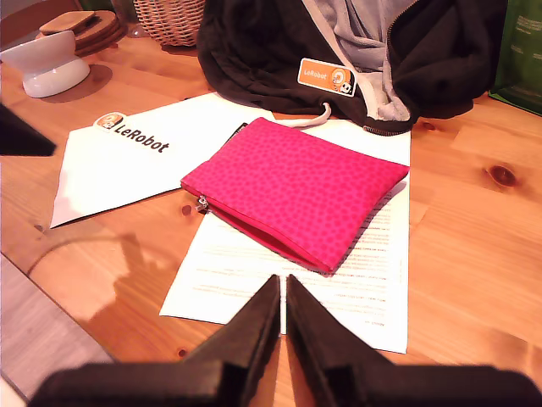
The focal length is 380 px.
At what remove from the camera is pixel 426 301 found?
0.309m

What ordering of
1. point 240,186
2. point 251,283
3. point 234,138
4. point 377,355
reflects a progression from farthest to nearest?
point 234,138 → point 240,186 → point 251,283 → point 377,355

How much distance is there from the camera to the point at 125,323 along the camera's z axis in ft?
1.125

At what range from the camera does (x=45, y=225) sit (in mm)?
456

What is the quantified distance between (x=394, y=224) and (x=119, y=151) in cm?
38.3

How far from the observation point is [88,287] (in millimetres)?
379

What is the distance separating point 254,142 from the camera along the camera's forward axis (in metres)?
0.436

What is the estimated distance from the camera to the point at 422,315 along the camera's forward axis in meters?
0.302

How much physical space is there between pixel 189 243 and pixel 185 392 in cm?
35.2

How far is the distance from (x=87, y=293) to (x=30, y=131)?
0.158 metres

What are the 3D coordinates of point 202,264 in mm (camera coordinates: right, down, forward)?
(-72, 57, 374)

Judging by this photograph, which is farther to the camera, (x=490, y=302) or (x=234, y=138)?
(x=234, y=138)

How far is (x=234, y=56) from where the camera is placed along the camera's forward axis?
596 mm

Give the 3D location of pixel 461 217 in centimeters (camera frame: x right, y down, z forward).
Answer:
(17.3, 1.1, 36.1)

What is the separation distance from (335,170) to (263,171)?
0.077 meters

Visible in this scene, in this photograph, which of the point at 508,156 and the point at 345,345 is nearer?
the point at 345,345

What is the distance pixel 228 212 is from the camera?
0.388 m

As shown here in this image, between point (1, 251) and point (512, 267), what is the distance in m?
0.523

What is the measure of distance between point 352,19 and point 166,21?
1.196 feet

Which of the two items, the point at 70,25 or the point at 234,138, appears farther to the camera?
the point at 70,25

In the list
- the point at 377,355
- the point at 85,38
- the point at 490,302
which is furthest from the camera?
the point at 85,38

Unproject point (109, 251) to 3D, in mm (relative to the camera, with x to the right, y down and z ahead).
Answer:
(-177, 48, 408)

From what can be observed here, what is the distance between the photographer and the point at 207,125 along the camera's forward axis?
0.545 metres
